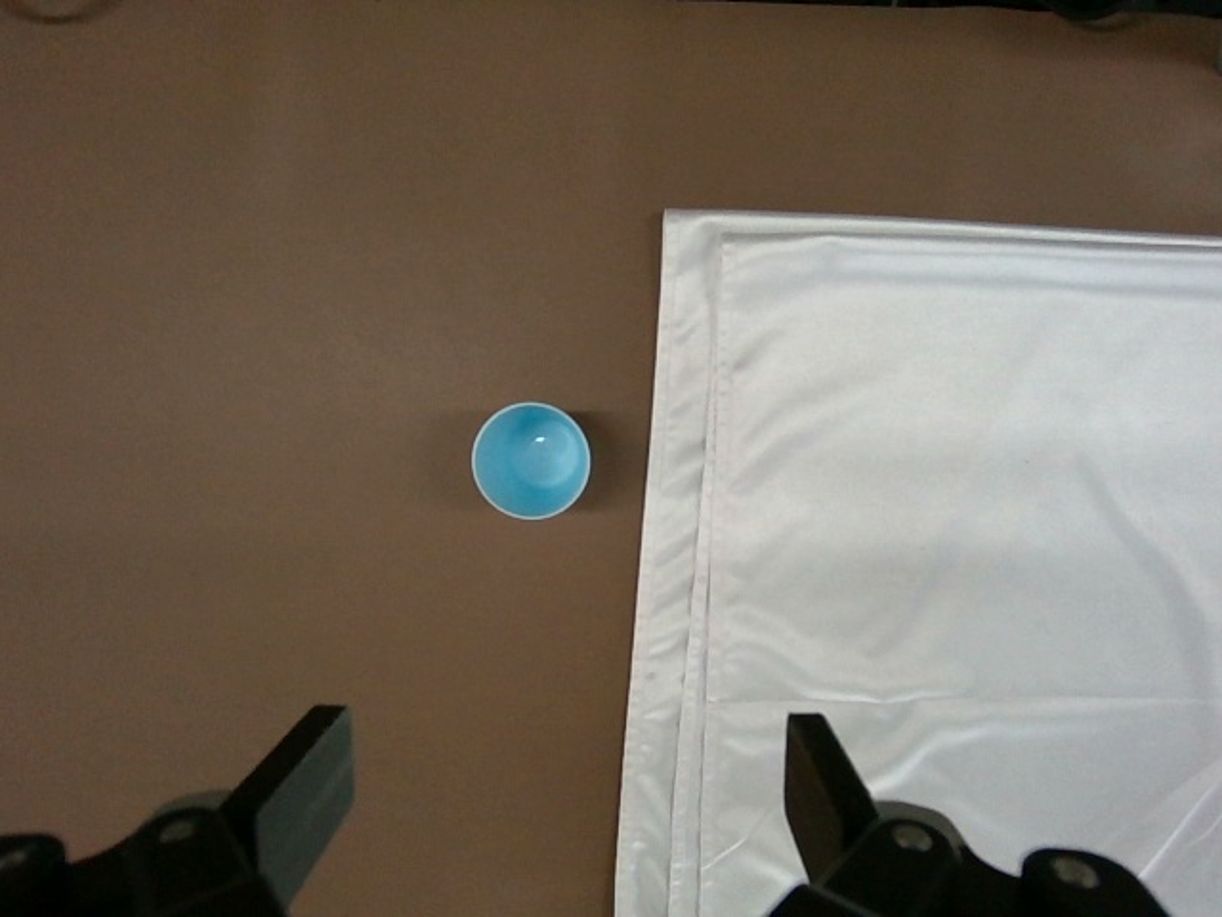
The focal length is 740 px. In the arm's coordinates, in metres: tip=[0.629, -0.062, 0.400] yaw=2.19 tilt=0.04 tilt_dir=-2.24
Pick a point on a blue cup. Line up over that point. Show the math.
Blue cup: pixel (531, 449)
Going straight down, the gripper lands at: (611, 524)
Error right in the image ≈ -0.059 m
Error up in the image ≈ 0.058 m
Image right, in the arm's axes = (cos(yaw), sin(yaw)) = (cos(2.19), sin(2.19)) = (-0.580, 0.814)
Image up, in the arm's axes = (-sin(yaw), cos(yaw)) = (-0.814, -0.580)
Move = error right × image right + error up × image up = -0.059 × (-0.580, 0.814) + 0.058 × (-0.814, -0.580) = (-0.013, -0.082) m
Goal = tip + move = (0.629, -0.062) + (-0.013, -0.082) = (0.616, -0.144) m
Distance to move = √((-0.013)² + (-0.082)²) = 0.083 m
Lined up to begin with (within 0.02 m)? 0.083 ≥ 0.02, so no
